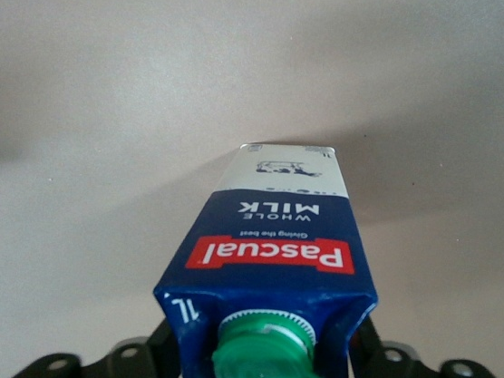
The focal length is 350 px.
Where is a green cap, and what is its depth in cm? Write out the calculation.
Location: (263, 357)
Edges: (212, 359), (312, 359)
Size in pixels = 312 - 212 = 100 px
Actual size: about 3.0 cm
Depth = focal length * actual size / size in pixels = 350 * 3.0 / 100 = 10.5 cm
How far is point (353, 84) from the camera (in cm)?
26.1
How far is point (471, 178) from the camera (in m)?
0.29
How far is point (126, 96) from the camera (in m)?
0.27
